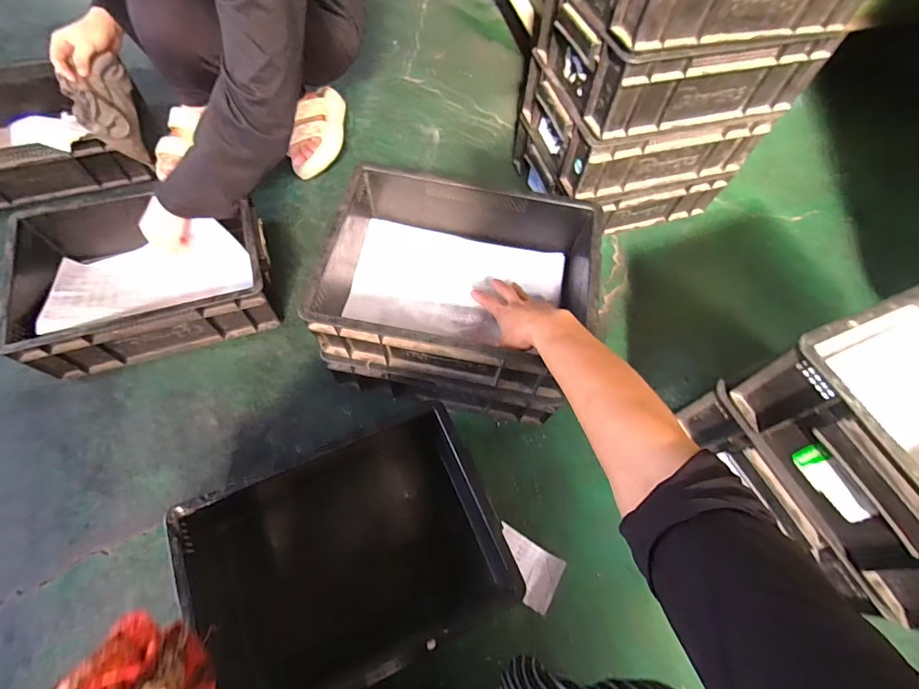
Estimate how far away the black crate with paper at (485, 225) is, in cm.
59.9
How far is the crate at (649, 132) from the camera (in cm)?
75.0
